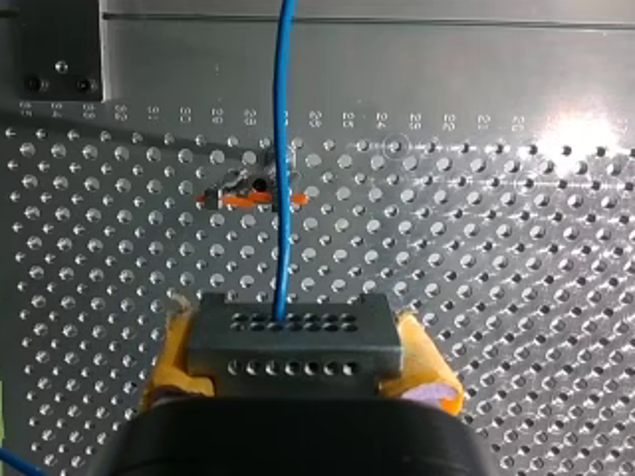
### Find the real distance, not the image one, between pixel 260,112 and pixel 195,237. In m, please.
0.089

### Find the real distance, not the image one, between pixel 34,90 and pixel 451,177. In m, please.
0.258

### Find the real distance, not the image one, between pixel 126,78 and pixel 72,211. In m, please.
0.091

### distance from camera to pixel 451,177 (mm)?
373

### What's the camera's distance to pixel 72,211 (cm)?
37.8

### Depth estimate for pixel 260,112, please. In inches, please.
14.4

